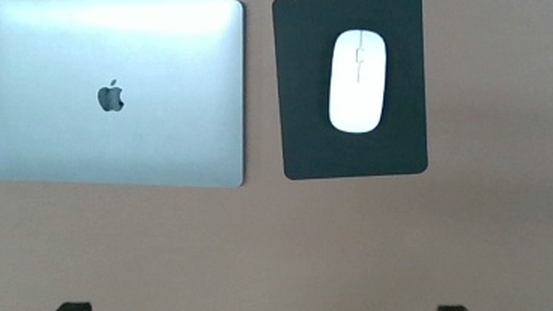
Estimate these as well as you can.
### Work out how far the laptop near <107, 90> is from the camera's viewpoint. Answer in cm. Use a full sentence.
The camera sees the laptop near <107, 90> at a depth of 65.8 centimeters.

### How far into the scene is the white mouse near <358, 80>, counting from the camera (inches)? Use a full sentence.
The distance between the lens and the white mouse near <358, 80> is 24.8 inches.

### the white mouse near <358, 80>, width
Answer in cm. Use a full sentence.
The span of the white mouse near <358, 80> from edge to edge is 5.7 centimeters.

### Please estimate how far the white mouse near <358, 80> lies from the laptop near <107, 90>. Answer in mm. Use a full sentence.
Measured point to point, the white mouse near <358, 80> and the laptop near <107, 90> are 282 millimeters apart.

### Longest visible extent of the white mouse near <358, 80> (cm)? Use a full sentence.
Along its longest axis, the white mouse near <358, 80> measures 11.2 centimeters.

